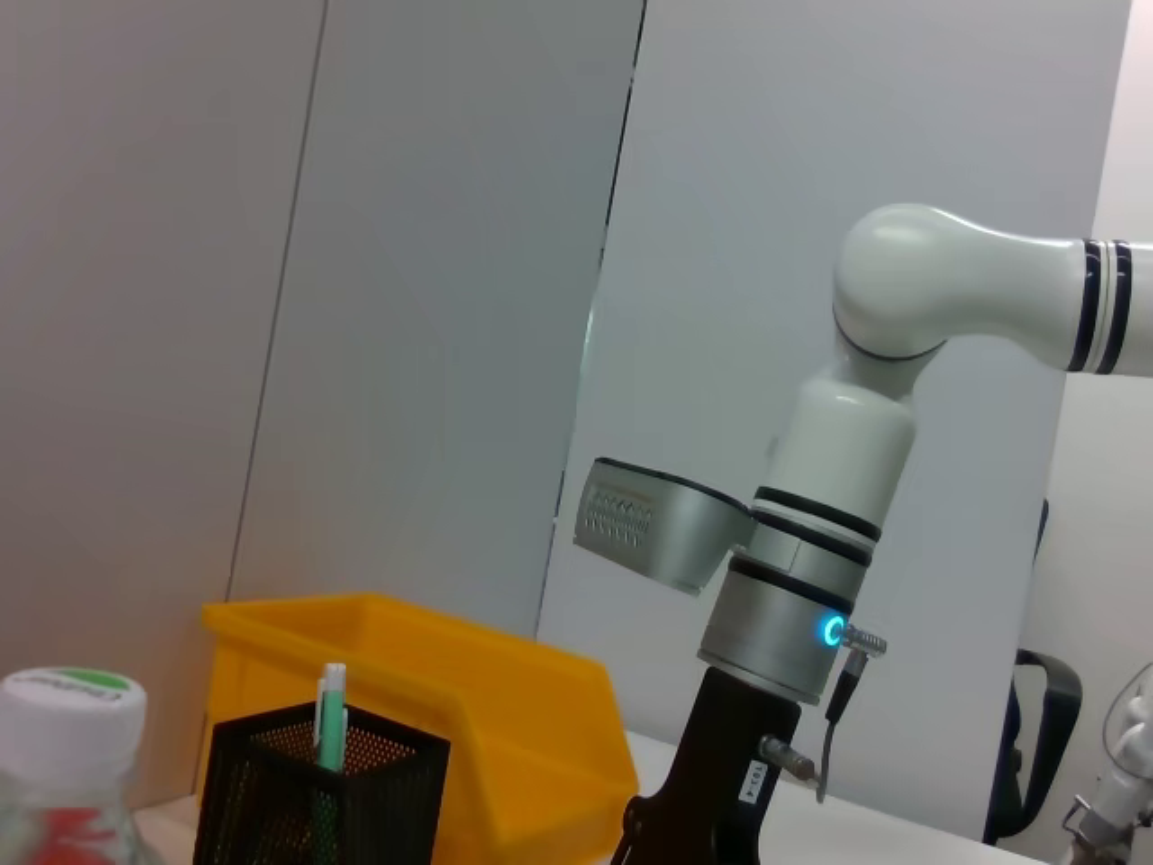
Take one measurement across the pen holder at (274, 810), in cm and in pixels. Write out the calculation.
Physical size ≈ 9.7 cm
Edge pixels: (206, 783), (444, 783)
Apparent size = 444 - 206 = 238 px
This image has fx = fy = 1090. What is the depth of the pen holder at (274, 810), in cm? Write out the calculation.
Depth = focal length × physical size / apparent size = 1090 × 9.7 / 238 = 44.4 cm
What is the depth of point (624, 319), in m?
0.992
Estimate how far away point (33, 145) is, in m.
0.497
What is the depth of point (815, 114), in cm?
93.5
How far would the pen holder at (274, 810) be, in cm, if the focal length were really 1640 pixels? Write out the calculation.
Depth = focal length × physical size / apparent size = 1640 × 9.7 / 238 = 66.8 cm
